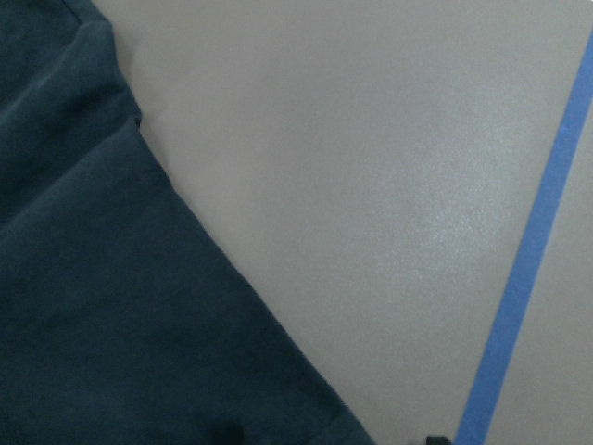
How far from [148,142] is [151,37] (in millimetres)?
60

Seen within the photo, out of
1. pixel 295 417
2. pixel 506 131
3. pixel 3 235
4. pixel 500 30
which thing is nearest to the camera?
pixel 295 417

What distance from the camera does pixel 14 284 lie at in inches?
6.63

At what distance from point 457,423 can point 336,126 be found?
13.0 cm

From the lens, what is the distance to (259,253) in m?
0.176

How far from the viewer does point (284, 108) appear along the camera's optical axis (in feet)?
0.658

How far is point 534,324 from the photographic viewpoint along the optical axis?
16.7cm

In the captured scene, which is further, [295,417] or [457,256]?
[457,256]

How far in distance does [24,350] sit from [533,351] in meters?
0.193

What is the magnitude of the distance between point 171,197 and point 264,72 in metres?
0.077

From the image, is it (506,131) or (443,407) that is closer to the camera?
(443,407)

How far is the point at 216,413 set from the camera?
154 millimetres

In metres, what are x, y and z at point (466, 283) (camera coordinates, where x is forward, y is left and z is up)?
(0.172, -0.068, -0.025)

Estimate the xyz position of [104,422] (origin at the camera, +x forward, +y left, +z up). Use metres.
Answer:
(0.152, 0.069, -0.072)

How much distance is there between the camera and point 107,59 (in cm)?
19.8

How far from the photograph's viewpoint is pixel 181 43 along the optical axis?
0.213 meters

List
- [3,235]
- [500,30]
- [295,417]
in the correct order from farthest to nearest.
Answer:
[500,30] → [3,235] → [295,417]

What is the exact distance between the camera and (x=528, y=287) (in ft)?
0.564

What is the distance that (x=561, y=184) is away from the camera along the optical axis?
0.617 feet

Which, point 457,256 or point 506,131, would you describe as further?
point 506,131

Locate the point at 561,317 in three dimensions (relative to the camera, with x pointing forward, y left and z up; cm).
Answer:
(16.8, -10.4, -3.8)

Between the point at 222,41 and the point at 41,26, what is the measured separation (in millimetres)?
91

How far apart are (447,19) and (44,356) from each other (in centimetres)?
23.9
